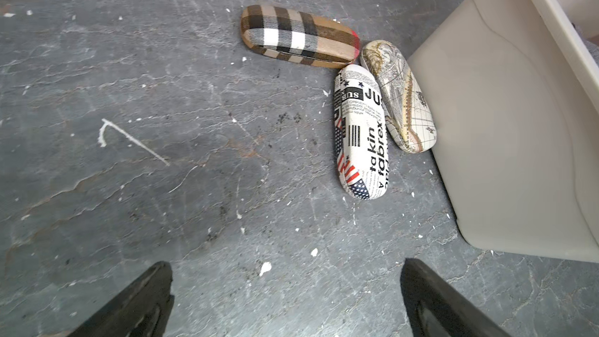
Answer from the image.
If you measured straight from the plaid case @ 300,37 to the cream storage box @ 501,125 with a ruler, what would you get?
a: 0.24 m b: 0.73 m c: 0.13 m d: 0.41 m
a

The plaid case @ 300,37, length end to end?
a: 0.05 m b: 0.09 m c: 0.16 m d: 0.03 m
c

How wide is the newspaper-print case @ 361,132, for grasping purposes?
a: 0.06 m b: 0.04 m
a

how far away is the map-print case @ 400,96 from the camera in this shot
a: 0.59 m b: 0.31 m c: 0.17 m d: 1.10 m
b

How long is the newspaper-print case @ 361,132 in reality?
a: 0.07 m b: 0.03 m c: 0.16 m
c

